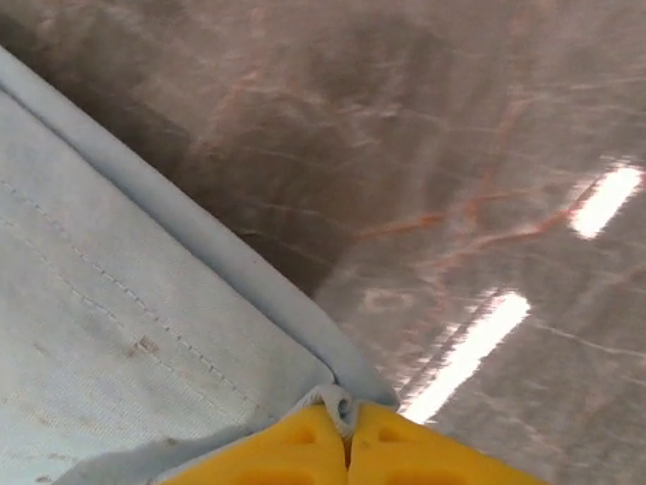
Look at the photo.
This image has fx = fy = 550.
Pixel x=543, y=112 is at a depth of 115 mm.
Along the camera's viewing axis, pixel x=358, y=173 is 123 mm out.
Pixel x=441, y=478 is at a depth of 71 mm.
